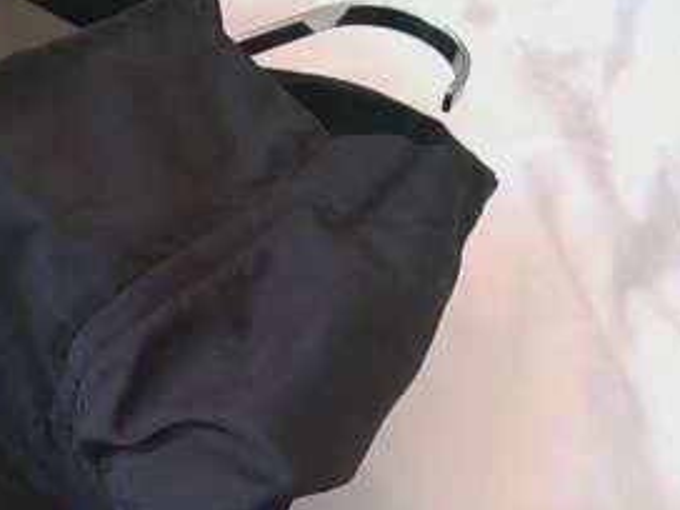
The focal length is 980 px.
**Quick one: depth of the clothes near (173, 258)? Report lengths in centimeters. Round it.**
20 centimeters

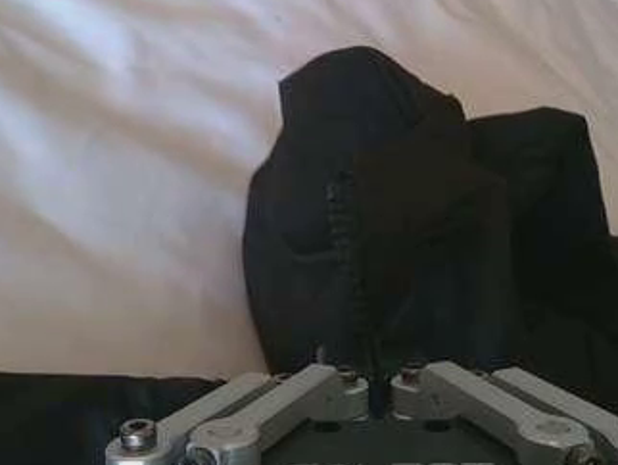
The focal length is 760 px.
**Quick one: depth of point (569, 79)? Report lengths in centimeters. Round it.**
60 centimeters

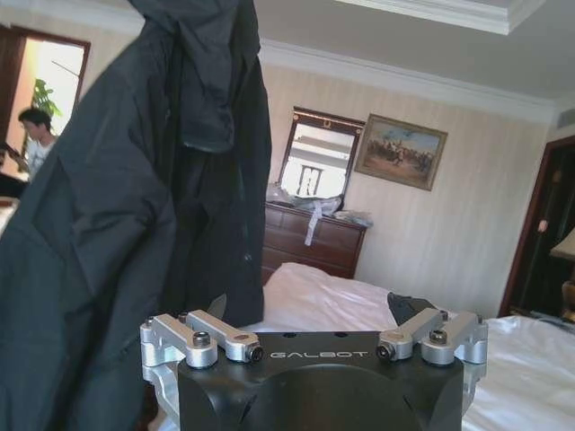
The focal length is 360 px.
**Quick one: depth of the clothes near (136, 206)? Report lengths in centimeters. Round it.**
45 centimeters

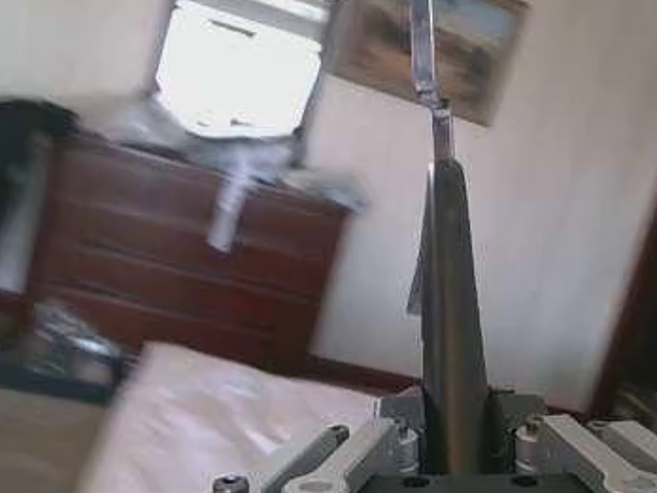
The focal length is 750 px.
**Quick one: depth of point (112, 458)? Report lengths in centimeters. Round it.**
116 centimeters

